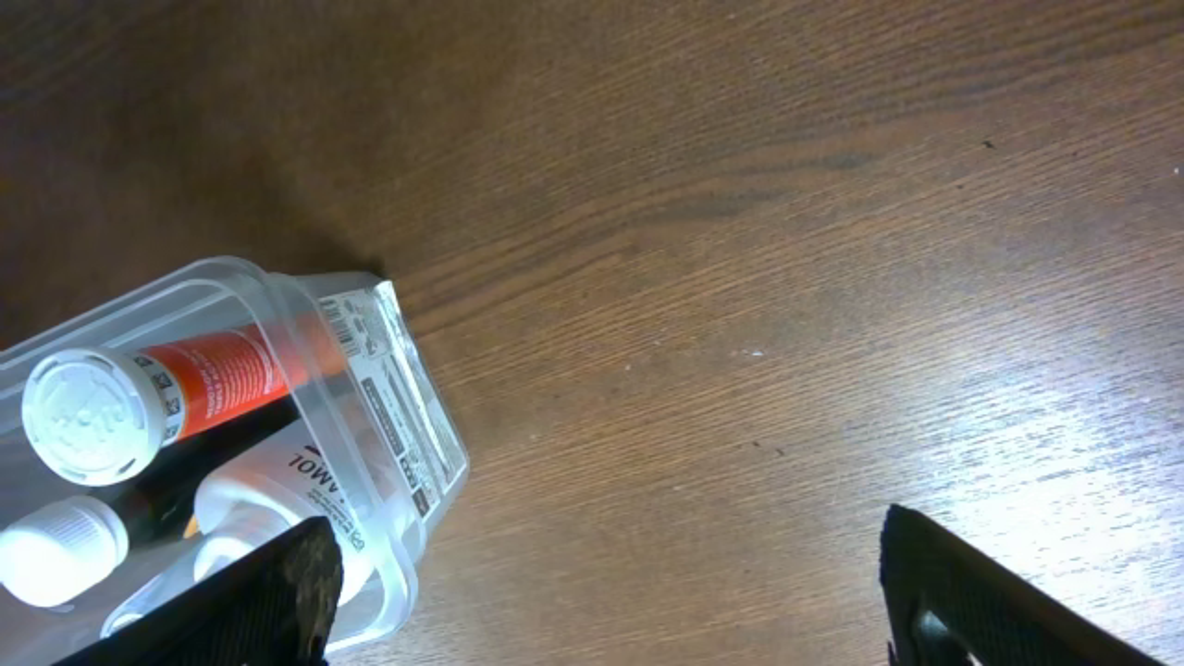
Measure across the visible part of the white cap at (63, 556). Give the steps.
Physical size ≈ 2.9 cm
Opposite edges: (37, 511), (84, 591)
Size in the image = √((84 − 37)² + (591 − 511)²) = 93 px
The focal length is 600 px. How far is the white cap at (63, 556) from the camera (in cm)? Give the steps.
Distance from the camera = focal length × physical size ÷ size in the image = 600 × 2.9 ÷ 93 = 18.7 cm
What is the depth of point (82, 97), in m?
0.282
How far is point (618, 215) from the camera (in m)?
0.256
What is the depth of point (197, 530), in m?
0.230
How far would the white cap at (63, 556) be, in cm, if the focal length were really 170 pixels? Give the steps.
Distance from the camera = focal length × physical size ÷ size in the image = 170 × 2.9 ÷ 93 = 5.3 cm
